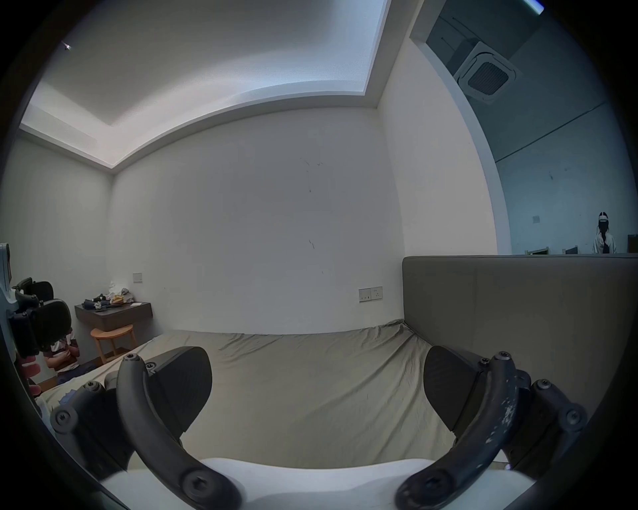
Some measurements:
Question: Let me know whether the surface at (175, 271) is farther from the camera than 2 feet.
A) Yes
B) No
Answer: A)

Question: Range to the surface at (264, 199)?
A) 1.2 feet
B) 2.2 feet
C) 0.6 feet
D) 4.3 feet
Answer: D)

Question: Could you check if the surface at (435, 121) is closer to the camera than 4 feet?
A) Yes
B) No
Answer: A)

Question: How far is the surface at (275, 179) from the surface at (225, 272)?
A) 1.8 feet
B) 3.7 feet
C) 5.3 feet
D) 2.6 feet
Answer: D)

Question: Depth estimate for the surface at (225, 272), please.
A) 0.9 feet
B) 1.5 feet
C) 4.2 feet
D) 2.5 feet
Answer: C)

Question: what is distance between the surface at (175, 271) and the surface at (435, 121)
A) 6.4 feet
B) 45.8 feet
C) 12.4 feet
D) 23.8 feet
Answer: A)

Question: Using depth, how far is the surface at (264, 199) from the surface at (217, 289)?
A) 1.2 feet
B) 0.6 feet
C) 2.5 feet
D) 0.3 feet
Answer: C)

